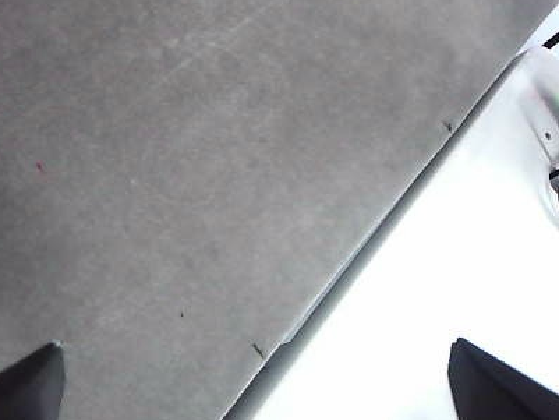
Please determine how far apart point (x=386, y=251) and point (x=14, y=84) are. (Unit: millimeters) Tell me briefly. The segment joining point (x=386, y=251) and point (x=14, y=84) has a length of 226 millimeters.
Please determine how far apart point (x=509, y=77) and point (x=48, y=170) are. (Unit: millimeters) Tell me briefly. The segment joining point (x=509, y=77) and point (x=48, y=170) has a length of 355 millimeters.
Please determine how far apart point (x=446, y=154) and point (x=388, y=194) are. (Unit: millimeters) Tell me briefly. The segment joining point (x=446, y=154) and point (x=388, y=194) has a length of 66 millimeters.
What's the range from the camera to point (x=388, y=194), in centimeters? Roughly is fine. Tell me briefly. Point (x=388, y=194) lies at roughly 40 centimeters from the camera.
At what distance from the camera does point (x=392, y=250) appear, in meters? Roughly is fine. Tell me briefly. Point (x=392, y=250) is at a depth of 0.39 meters.
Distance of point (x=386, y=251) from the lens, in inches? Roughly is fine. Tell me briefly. The distance between the lens and point (x=386, y=251) is 15 inches.
